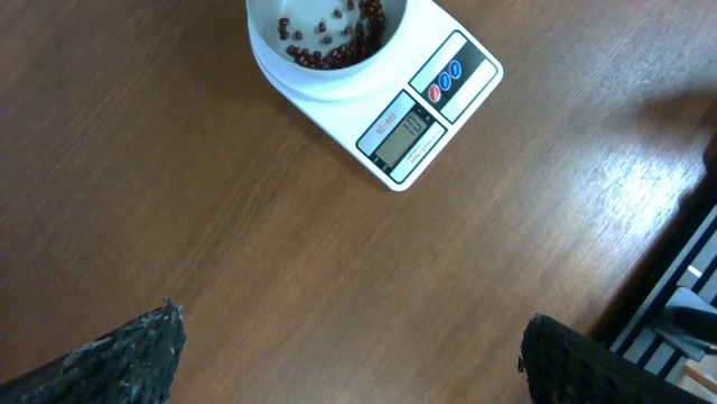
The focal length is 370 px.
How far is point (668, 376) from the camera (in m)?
0.322
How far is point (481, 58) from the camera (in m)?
0.331
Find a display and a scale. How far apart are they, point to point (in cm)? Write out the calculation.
Display: at (401, 139), depth ≈ 32.9 cm
Scale: at (392, 110), depth ≈ 32.7 cm
Gap in the image plane ≈ 2.7 cm
Depth gap = 32.9 - 32.7 = 0.2 cm
Straight-line distance = √(gap in the image plane² + depth gap²) = √(2.7² + 0.2²) = 2.7 cm
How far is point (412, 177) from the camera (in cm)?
33.1
